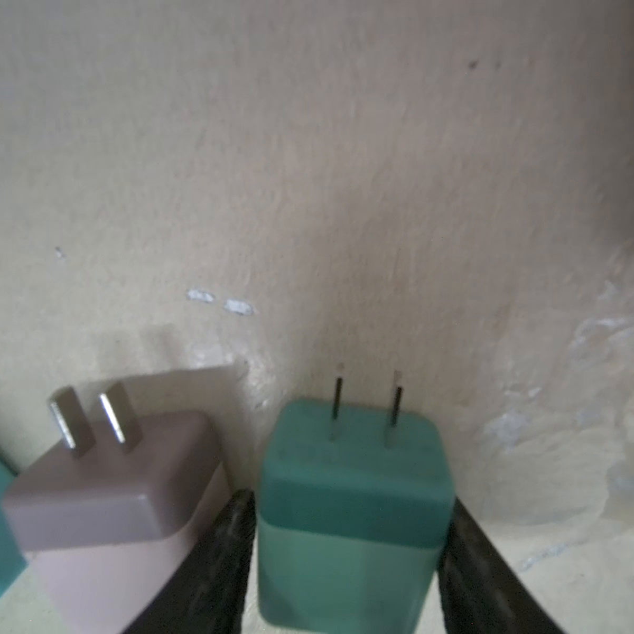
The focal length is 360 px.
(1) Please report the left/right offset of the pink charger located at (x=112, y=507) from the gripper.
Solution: The arm's lateral step to align the jaws with the pink charger located at (x=112, y=507) is 48 millimetres left.
